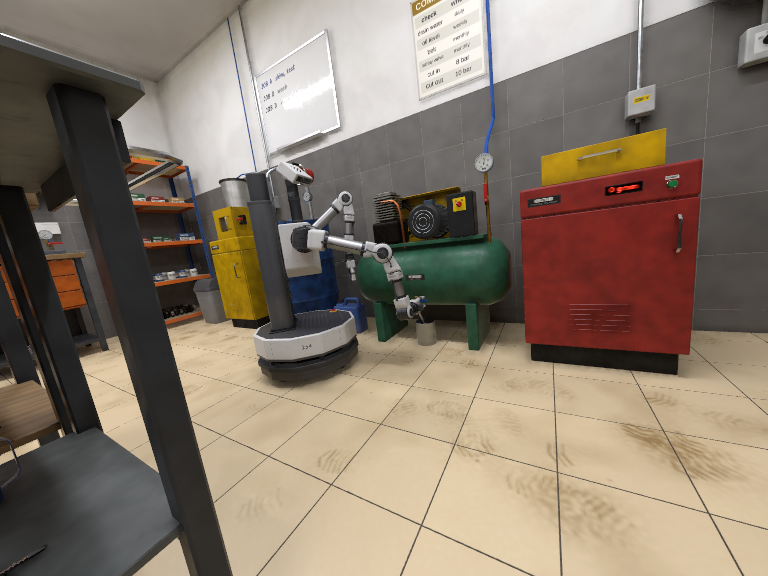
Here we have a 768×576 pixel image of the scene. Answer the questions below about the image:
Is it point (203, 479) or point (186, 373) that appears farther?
point (186, 373)

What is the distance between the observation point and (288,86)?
2401 mm

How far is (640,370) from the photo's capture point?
1.143 metres

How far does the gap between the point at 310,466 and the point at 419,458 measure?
341mm

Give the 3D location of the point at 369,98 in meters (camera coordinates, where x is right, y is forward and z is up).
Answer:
(-0.109, 2.076, 1.423)

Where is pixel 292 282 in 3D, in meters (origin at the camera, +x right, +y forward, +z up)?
(-0.672, 2.032, 0.040)

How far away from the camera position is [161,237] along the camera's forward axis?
322.4cm

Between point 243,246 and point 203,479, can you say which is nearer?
point 203,479

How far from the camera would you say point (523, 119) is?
1627mm

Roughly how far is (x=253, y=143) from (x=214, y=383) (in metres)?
2.369

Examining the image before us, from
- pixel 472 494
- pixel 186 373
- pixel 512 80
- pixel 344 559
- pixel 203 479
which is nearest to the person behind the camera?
pixel 203 479

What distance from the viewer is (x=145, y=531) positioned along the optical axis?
0.376 meters

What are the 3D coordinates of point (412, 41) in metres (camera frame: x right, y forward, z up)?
(0.190, 1.845, 1.645)

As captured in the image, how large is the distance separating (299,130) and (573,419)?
9.016 ft

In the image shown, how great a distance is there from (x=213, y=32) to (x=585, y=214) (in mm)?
3726

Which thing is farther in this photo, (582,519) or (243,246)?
(243,246)

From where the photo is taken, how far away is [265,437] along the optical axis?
102.9 centimetres

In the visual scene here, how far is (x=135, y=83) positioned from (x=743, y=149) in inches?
84.80

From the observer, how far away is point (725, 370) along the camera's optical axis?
1.081m

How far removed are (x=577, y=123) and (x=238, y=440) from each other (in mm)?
2223

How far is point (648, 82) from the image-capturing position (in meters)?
1.347

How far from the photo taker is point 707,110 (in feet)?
4.180

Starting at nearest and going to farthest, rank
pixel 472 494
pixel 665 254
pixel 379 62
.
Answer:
pixel 472 494, pixel 665 254, pixel 379 62
